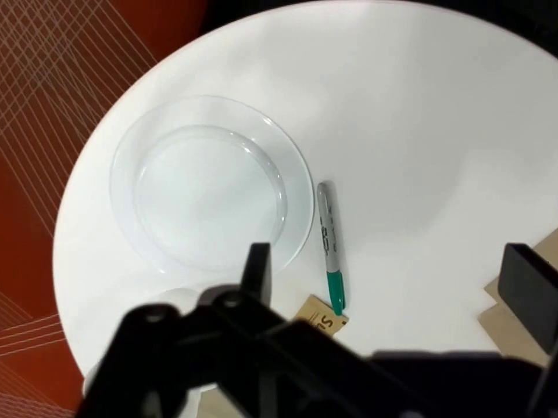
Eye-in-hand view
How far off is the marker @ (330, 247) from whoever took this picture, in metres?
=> That's 0.394 metres.
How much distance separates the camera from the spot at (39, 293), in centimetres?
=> I'd estimate 78.4 centimetres.
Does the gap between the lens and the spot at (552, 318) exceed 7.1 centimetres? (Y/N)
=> Y.
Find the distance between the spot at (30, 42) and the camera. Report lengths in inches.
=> It's roughly 23.8 inches from the lens.
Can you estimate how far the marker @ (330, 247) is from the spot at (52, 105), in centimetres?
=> About 48.3 centimetres apart.
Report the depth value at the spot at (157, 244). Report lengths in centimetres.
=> 41.7 centimetres, roughly.
